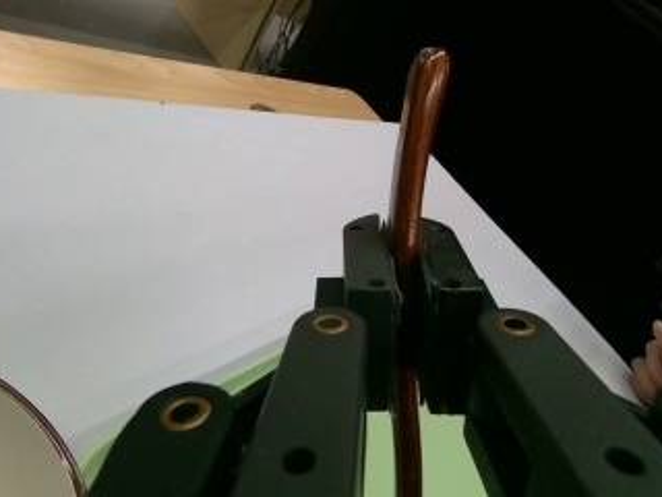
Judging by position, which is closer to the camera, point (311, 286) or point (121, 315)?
point (121, 315)

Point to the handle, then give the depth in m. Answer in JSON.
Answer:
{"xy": [414, 135], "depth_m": 0.087}

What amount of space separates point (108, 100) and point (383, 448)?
0.315m

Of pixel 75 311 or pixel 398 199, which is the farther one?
pixel 75 311

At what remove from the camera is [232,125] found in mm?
417

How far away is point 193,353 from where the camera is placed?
0.809 feet

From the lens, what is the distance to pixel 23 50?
1.182 ft

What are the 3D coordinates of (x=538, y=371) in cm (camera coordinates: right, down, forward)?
(2.9, 1.7, 6.1)

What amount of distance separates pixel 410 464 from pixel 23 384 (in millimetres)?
178

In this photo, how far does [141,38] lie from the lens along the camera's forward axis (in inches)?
70.81

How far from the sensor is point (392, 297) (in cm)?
7.9

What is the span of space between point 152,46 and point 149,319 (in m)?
1.874

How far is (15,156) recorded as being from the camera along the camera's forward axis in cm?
26.9

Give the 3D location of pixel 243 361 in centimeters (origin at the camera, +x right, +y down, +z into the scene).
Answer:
(-5.0, 6.4, 25.8)

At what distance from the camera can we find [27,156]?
27.4cm

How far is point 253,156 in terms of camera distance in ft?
1.317

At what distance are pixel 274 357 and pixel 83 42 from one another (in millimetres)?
1753

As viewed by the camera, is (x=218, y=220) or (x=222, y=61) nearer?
(x=218, y=220)
